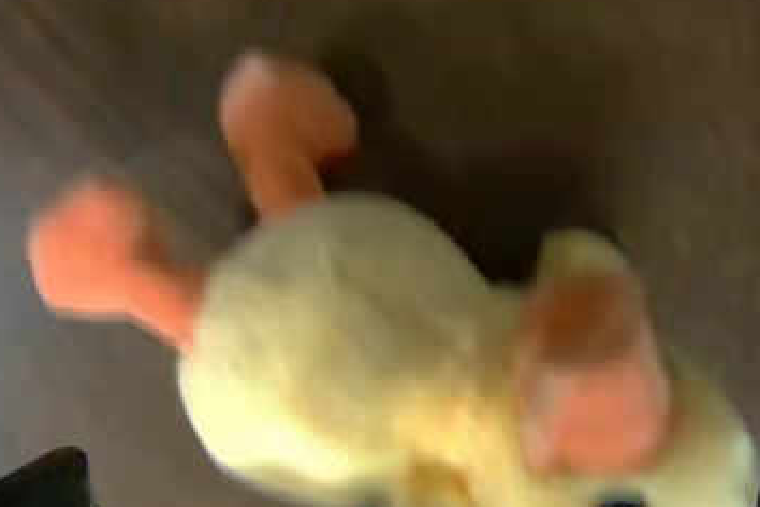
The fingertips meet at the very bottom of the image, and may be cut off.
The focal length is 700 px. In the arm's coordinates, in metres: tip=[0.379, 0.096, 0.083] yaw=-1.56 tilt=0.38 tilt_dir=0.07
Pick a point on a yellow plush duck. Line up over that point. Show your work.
Yellow plush duck: at (445, 404)
Spot straight below the gripper: (434, 417)
Offset right in the image ≈ 0.002 m
Offset up in the image ≈ 0.003 m
Image right, in the arm's axes = (cos(yaw), sin(yaw)) = (cos(-1.56), sin(-1.56)) = (0.011, -1.000)
Image up, in the arm's axes = (-sin(yaw), cos(yaw)) = (1.000, 0.011)
Move = offset right × image right + offset up × image up = 0.002 × (0.011, -1.000) + 0.003 × (1.000, 0.011) = (0.003, -0.002) m
Target = tip + move = (0.379, 0.096) + (0.003, -0.002) = (0.382, 0.094) m
Length of the move = √(0.003² + (-0.002)²) = 0.004 m
Lined up before the move (within 0.02 m)? 0.004 < 0.02, so yes
